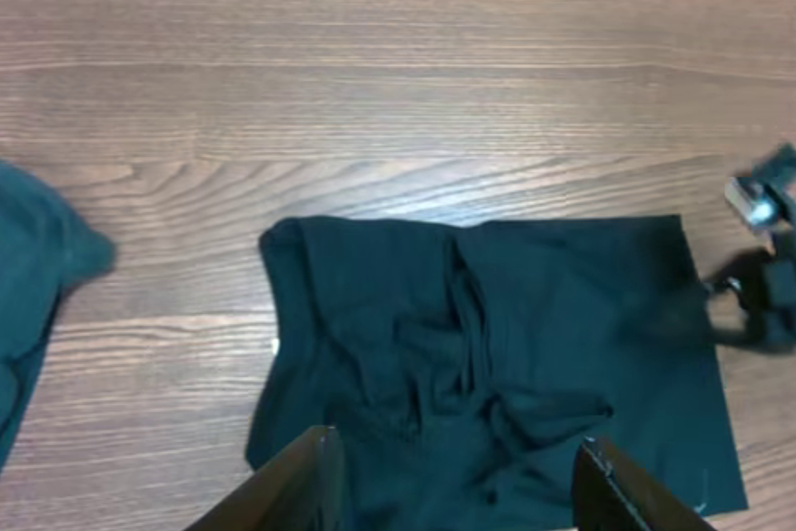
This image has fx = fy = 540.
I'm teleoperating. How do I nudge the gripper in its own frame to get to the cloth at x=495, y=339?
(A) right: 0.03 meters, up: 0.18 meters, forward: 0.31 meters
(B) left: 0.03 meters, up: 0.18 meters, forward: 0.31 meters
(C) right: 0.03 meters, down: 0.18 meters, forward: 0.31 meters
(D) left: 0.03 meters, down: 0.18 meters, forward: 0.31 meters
C
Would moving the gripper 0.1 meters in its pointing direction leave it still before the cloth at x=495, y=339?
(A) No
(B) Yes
B
